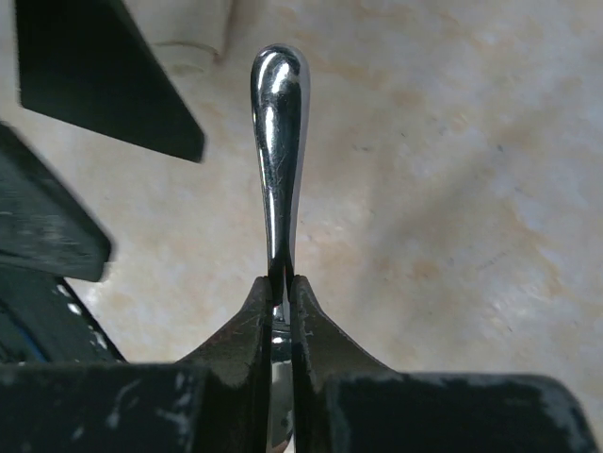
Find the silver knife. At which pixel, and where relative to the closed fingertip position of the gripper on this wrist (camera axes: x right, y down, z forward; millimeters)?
[278,142], offset (-1, -46, -29)

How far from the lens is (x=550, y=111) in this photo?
0.619ft

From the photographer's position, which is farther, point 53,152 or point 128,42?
point 53,152

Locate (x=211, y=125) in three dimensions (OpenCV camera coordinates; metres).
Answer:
(-0.055, -0.061, 0.249)

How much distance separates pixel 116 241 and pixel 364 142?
0.186m

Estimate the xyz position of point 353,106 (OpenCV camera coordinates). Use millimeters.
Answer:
(28, -64, 219)

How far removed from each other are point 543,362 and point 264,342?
179mm

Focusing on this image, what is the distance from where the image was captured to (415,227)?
21.6 centimetres

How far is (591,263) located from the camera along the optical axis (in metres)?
0.191

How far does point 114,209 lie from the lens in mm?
283

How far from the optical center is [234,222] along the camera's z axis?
252 mm

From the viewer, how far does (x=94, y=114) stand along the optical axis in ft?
0.530

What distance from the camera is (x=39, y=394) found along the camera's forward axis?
3.2 cm

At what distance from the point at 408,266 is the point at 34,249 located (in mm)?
175

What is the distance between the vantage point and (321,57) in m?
0.221

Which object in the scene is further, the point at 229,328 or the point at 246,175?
the point at 246,175

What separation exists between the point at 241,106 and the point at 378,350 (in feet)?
0.532
